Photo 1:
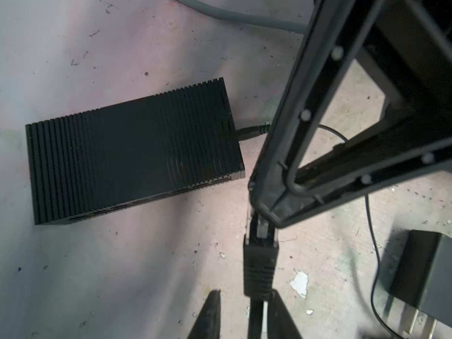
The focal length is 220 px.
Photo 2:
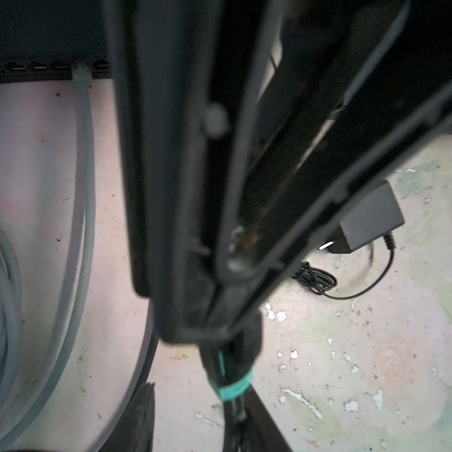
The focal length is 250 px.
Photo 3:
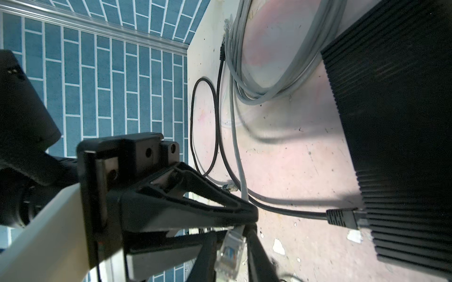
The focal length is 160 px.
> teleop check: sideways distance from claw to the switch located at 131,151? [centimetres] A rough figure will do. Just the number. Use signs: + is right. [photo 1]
-7
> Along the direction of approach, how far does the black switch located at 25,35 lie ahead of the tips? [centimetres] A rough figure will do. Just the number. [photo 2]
15
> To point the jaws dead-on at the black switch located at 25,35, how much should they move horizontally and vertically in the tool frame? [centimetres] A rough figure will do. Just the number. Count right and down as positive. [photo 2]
-11, -13
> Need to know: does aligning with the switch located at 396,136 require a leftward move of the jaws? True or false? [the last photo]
false
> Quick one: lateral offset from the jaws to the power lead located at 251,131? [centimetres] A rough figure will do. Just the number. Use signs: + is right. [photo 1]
1
